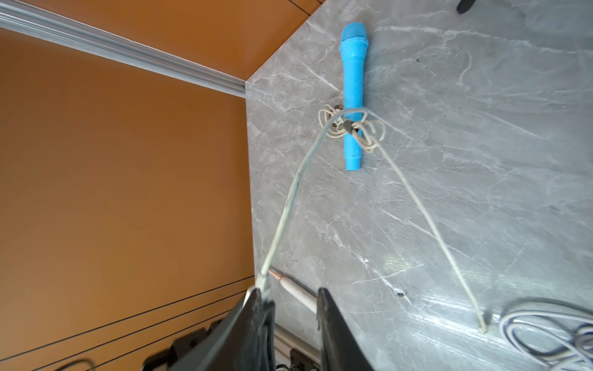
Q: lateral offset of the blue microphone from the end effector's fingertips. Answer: right: 10.4 cm
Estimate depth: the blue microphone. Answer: 34.3 cm
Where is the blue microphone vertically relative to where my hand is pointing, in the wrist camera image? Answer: up: 12.7 cm
